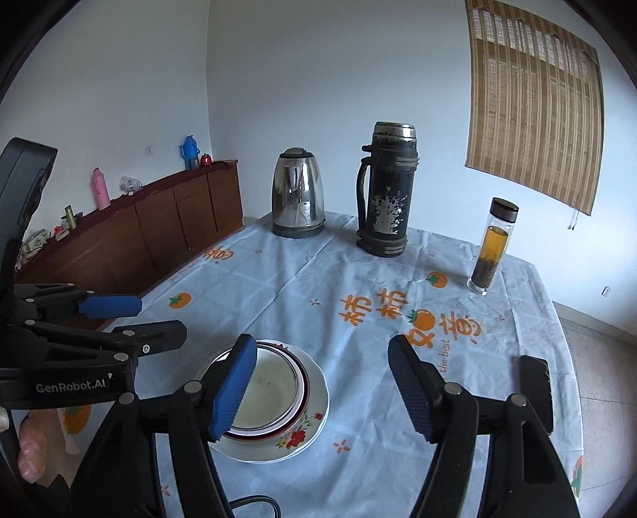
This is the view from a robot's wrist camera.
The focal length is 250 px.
Query: How far is the spot at x=170, y=306 from me, looking through this camera?
Result: 45.1 cm
Query: From this vantage point, how far off is the spot at x=498, y=192?
Result: 134.8 cm
Query: distance from camera to the spot at x=418, y=347?
Result: 37.4 cm
Query: What's the z-distance of the spot at x=368, y=298 from the camera?
Result: 47.8 cm
Query: For this image, determine the depth of the spot at x=460, y=338.
Result: 38.2 cm
Query: Would you say the spot at x=477, y=332 lies more than 20 cm from where the camera is? Return a boolean.
Result: true
Query: Can you estimate how far the spot at x=460, y=338 is from the spot at x=237, y=214?
Result: 261.7 cm
